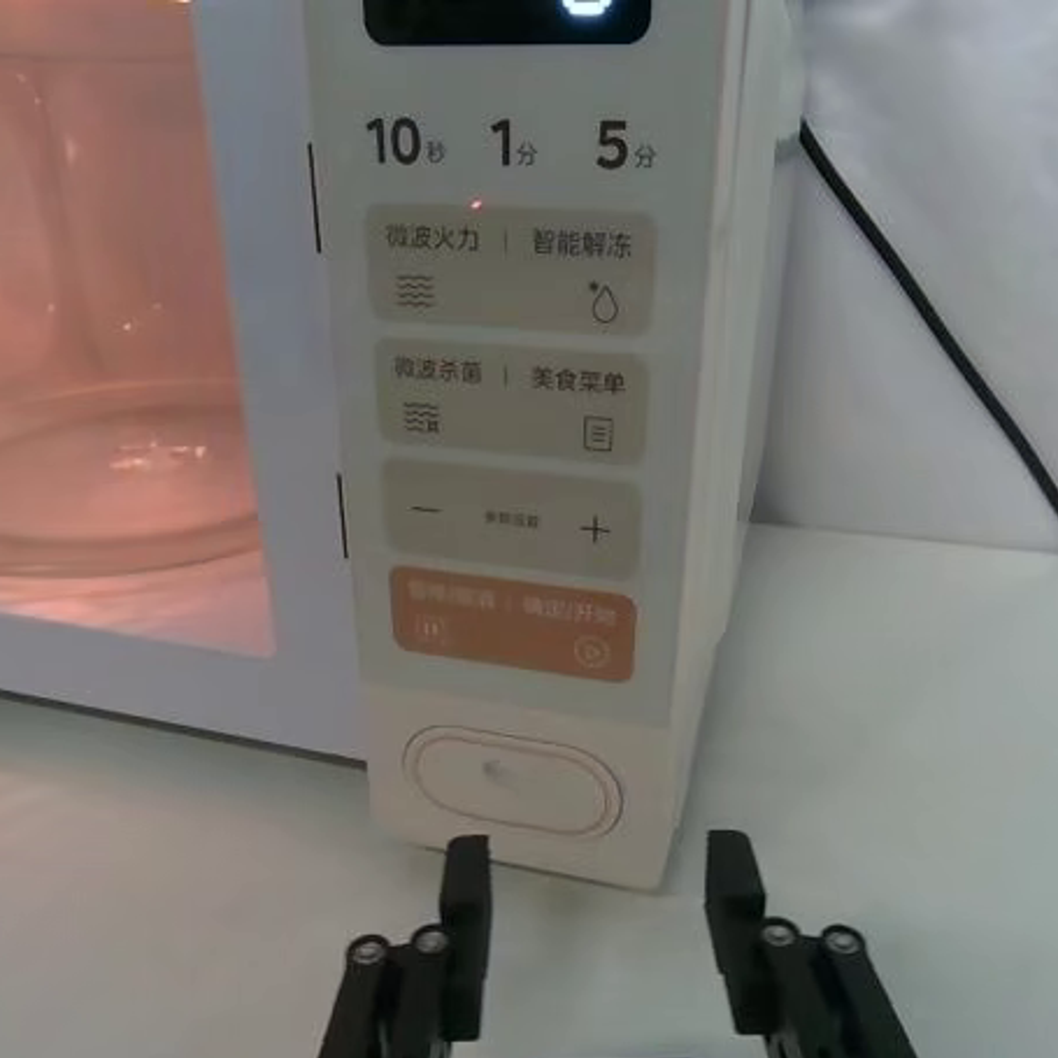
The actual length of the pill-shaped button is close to 58 mm.
